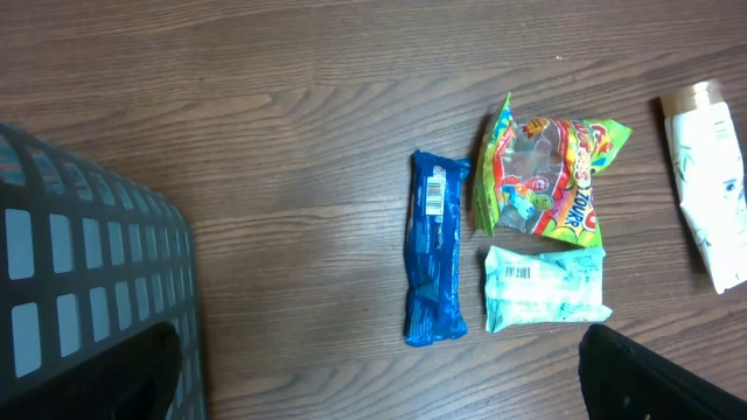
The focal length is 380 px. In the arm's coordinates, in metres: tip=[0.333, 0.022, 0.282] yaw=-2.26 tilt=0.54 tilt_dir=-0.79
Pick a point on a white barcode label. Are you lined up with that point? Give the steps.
White barcode label: pixel (434, 182)
Spot straight below the gripper: (356, 268)
Offset right in the image ≈ 0.073 m
Offset up in the image ≈ 0.084 m
Image right, in the arm's axes = (cos(yaw), sin(yaw)) = (cos(-2.26), sin(-2.26)) = (-0.636, -0.772)
Image up, in the arm's axes = (-sin(yaw), cos(yaw)) = (0.772, -0.636)
Move = offset right * image right + offset up * image up = 0.073 * (-0.636, -0.772) + 0.084 * (0.772, -0.636) = (0.018, -0.110) m
Target = tip + move = (0.333, 0.022) + (0.018, -0.110) = (0.351, -0.088) m
Distance to move = sqrt(0.018^2 + (-0.110)^2) = 0.111 m
Lined up (within 0.02 m)? 0.111 >= 0.02, so no
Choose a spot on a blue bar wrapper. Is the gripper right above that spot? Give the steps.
Blue bar wrapper: pixel (437, 324)
Spot straight below the gripper: (356, 268)
Offset right in the image ≈ 0.076 m
Offset up in the image ≈ -0.050 m
Image right, in the arm's axes = (cos(yaw), sin(yaw)) = (cos(-2.26), sin(-2.26)) = (-0.636, -0.772)
Image up, in the arm's axes = (-sin(yaw), cos(yaw)) = (0.772, -0.636)
Move = offset right * image right + offset up * image up = 0.076 * (-0.636, -0.772) + (-0.050) * (0.772, -0.636) = (-0.087, -0.027) m
Target = tip + move = (0.333, 0.022) + (-0.087, -0.027) = (0.246, -0.005) m
Distance to move = sqrt((-0.087)^2 + (-0.027)^2) = 0.091 m
Lined up (within 0.02 m)? 0.091 >= 0.02, so no
